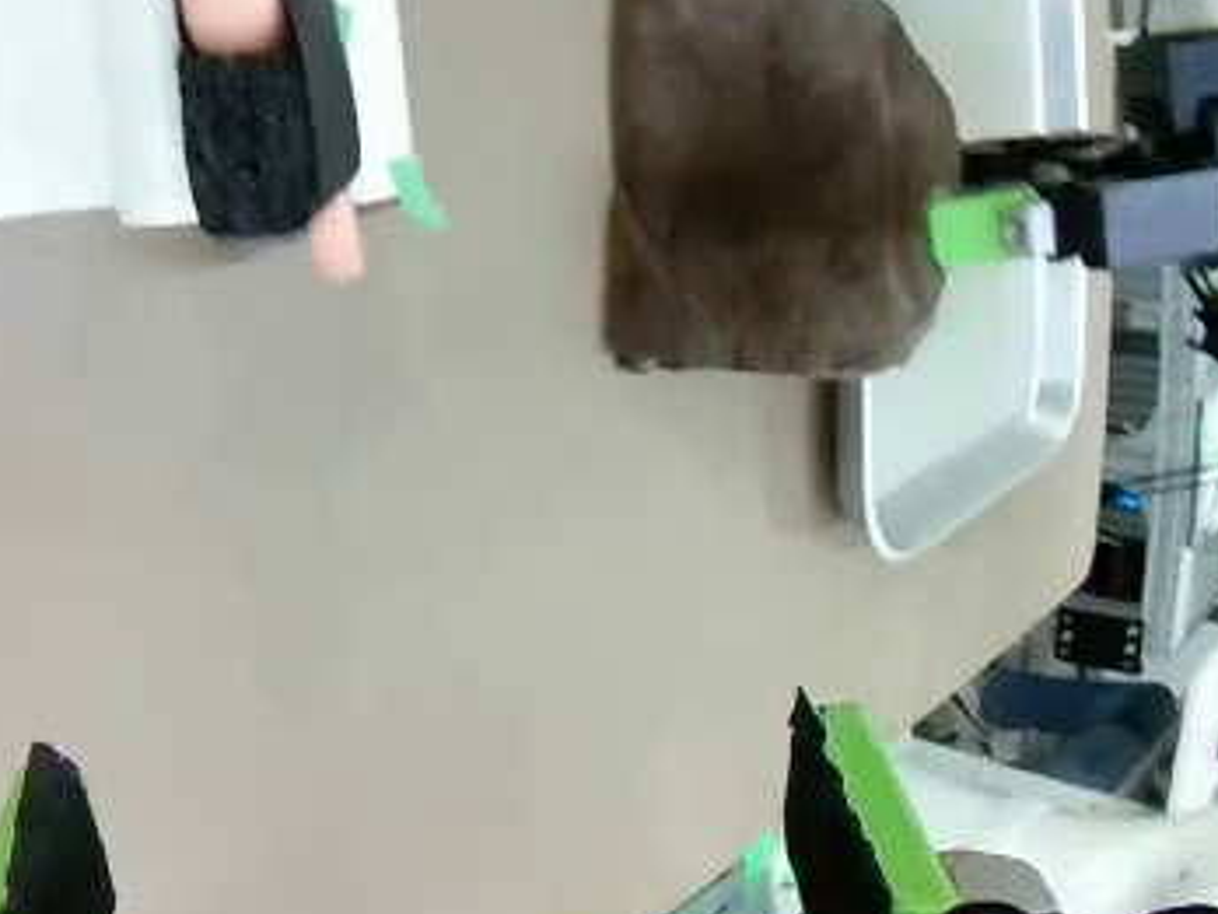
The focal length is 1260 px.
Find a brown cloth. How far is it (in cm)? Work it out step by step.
Pixel: (785, 141)
Edge pixels: (615, 159), (961, 169)
Apparent size = √((961 − 615)² + (169 − 159)²) = 346 px
Actual size ≈ 12.9 cm
Depth = focal length × actual size / apparent size = 1260 × 12.9 / 346 = 47.0 cm
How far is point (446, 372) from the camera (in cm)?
42.2
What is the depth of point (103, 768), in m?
0.351
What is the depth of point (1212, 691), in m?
1.965
